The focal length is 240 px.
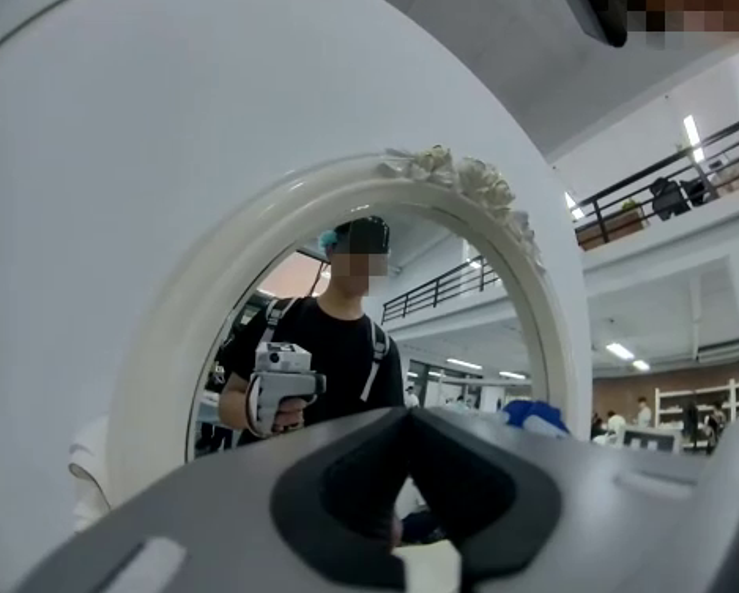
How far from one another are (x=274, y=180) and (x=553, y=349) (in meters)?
0.434

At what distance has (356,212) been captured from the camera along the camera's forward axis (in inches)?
9.36

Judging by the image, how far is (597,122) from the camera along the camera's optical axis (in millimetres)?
1959

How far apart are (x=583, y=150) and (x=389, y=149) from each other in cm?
445.3

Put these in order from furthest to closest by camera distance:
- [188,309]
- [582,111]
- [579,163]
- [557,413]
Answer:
[579,163] → [582,111] → [557,413] → [188,309]

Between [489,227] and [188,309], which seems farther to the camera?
[489,227]

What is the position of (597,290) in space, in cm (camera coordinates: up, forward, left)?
(4.2, 175.9, -228.3)

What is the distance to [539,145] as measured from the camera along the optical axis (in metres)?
2.797

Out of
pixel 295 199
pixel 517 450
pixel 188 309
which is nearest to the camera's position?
pixel 517 450

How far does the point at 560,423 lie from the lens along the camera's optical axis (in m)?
0.232

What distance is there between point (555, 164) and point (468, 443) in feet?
15.133

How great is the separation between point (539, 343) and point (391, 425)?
13.99 inches

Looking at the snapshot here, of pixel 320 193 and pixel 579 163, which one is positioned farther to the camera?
pixel 579 163

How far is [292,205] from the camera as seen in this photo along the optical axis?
188 mm

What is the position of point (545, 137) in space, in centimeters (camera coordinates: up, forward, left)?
(248.8, 264.7, -266.2)

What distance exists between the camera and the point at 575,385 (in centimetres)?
29.0

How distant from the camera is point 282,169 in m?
0.201

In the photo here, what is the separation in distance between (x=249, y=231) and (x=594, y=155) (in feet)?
15.273

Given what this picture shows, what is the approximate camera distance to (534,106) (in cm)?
238.7

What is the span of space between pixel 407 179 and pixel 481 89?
70.8 centimetres

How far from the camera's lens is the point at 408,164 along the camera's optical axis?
24.5cm

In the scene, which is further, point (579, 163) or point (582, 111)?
point (579, 163)

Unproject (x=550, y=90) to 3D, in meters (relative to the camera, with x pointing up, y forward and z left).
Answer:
(2.902, 2.068, -2.418)
